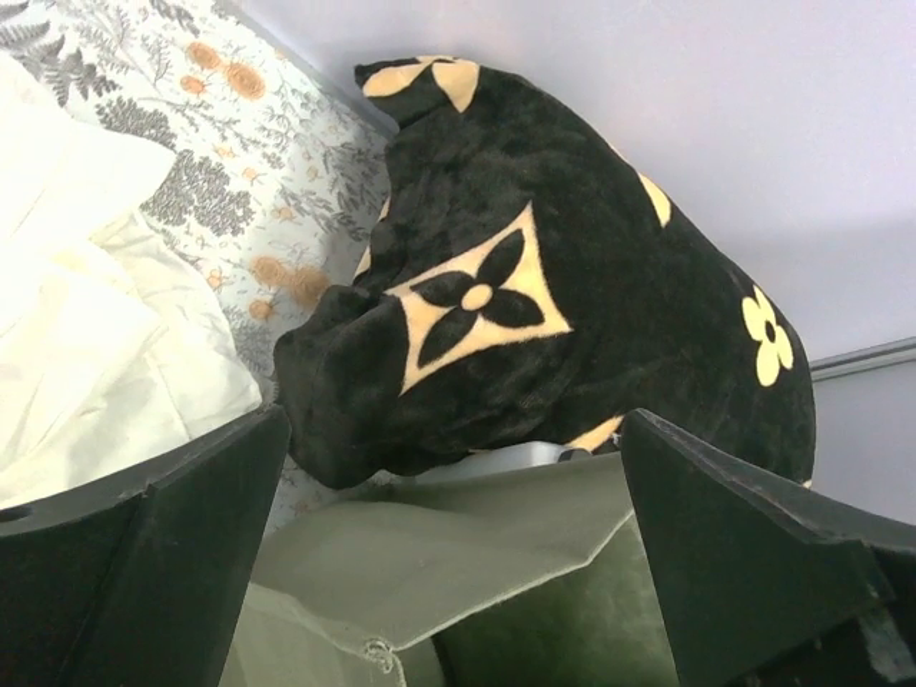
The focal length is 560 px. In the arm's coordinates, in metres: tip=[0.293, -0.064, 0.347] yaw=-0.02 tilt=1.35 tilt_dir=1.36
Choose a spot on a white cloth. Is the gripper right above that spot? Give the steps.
White cloth: at (122, 368)
Going straight down, the gripper lands at: (145, 522)
Offset right in the picture ≈ -0.041 m
Offset up in the picture ≈ 0.091 m
Picture right, in the arm's axes = (cos(yaw), sin(yaw)) = (cos(-0.02), sin(-0.02)) = (1.000, -0.020)
Picture up, in the arm's axes = (-sin(yaw), cos(yaw)) = (0.020, 1.000)
Move = offset right × picture right + offset up × picture up = -0.041 × (1.000, -0.020) + 0.091 × (0.020, 1.000) = (-0.039, 0.092) m
New position = tip + move = (0.293, -0.064) + (-0.039, 0.092) = (0.254, 0.028) m
Distance to move = √((-0.039)² + 0.092²) = 0.100 m
Lined up (within 0.02 m)? 0.100 ≥ 0.02, so no
